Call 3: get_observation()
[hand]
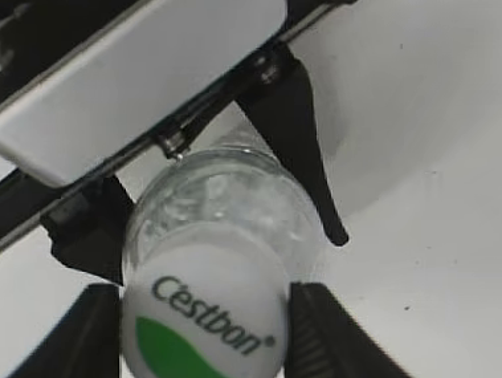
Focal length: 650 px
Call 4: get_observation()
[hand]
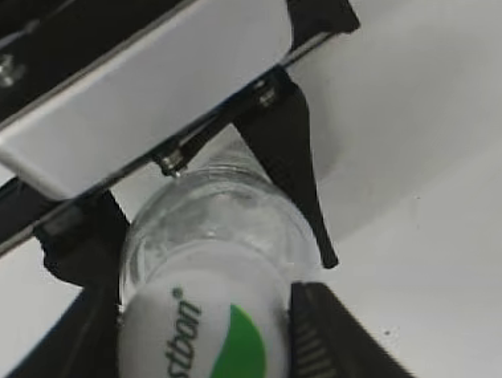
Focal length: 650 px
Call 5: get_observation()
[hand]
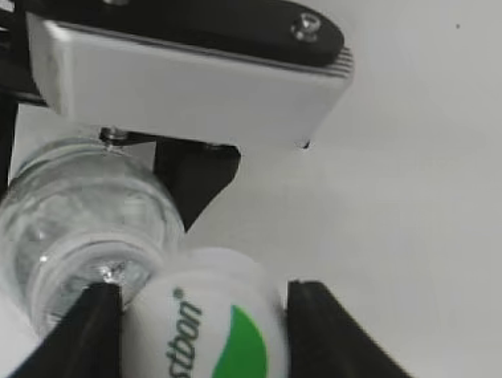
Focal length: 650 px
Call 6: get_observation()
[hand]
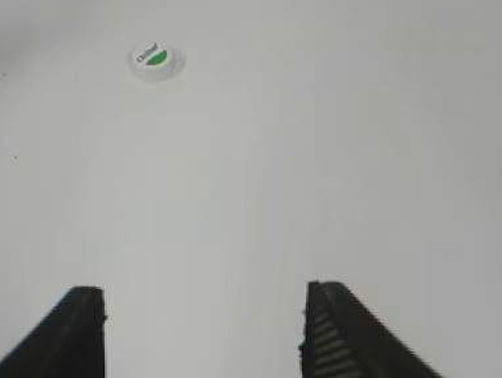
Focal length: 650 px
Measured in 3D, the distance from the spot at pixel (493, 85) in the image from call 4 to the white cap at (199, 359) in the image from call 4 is 22.0 cm.
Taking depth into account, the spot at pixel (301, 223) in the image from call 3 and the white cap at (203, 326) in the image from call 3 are 7.5 cm apart.
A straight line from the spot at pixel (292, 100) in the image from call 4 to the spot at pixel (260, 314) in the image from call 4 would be 11.4 cm long.
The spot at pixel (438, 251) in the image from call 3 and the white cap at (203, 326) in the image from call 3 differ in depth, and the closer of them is the white cap at (203, 326) in the image from call 3.
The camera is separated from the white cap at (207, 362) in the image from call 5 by 10.7 cm.
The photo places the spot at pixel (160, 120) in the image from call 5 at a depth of 14.4 cm.
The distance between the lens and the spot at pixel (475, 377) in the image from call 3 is 29.3 cm.
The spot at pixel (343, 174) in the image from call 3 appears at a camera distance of 28.7 cm.
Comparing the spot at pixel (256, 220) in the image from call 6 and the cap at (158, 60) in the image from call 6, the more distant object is the cap at (158, 60) in the image from call 6.
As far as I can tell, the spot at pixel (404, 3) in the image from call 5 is 31.9 cm from the camera.
